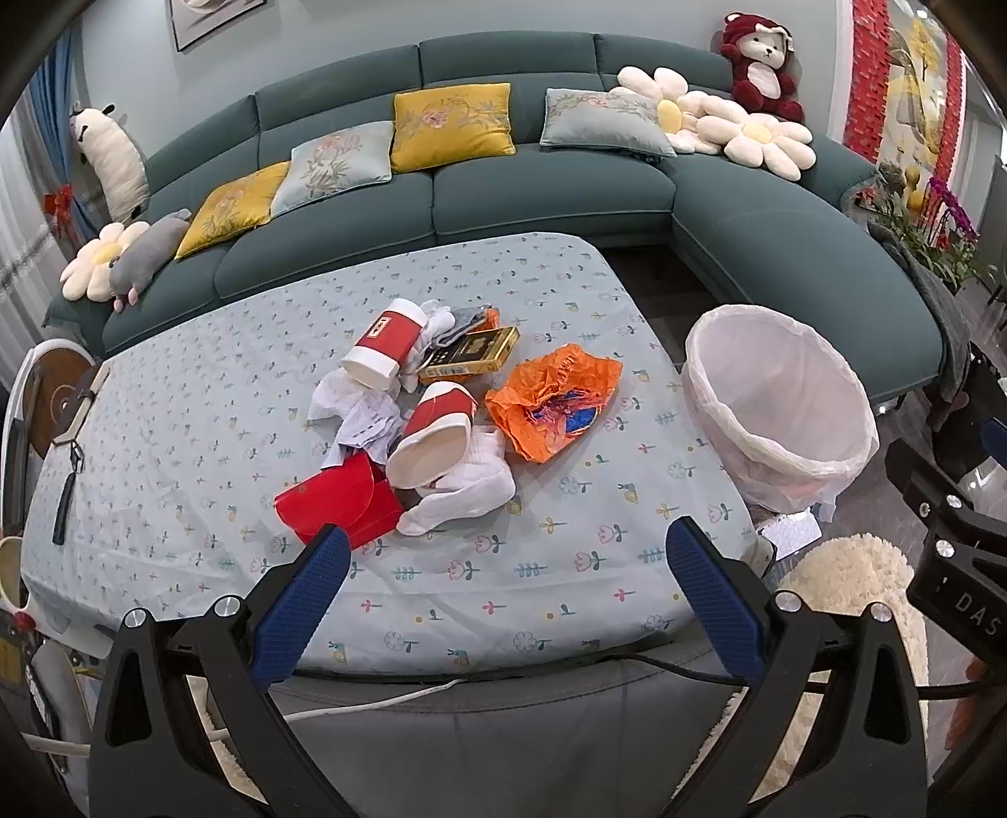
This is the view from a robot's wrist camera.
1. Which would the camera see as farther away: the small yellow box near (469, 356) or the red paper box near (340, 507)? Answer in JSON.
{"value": "small yellow box"}
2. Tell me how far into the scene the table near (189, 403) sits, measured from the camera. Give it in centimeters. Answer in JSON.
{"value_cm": 43.0}
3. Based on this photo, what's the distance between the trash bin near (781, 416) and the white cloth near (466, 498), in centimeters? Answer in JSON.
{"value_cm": 47.4}
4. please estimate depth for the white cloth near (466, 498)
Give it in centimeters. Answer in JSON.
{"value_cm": 27.4}
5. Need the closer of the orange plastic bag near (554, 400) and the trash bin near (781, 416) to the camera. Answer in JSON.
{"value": "orange plastic bag"}
